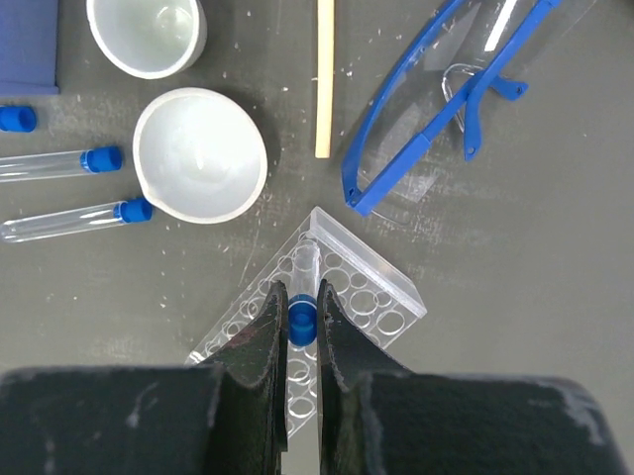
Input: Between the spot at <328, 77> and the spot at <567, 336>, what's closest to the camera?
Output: That's the spot at <328, 77>.
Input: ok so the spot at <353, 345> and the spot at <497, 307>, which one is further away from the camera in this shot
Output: The spot at <497, 307> is deeper.
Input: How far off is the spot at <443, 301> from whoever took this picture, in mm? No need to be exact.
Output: Maybe 238 mm.
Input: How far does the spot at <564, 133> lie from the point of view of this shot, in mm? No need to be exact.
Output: Maybe 202 mm.
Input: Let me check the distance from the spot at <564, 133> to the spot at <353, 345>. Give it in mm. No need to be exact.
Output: 185 mm
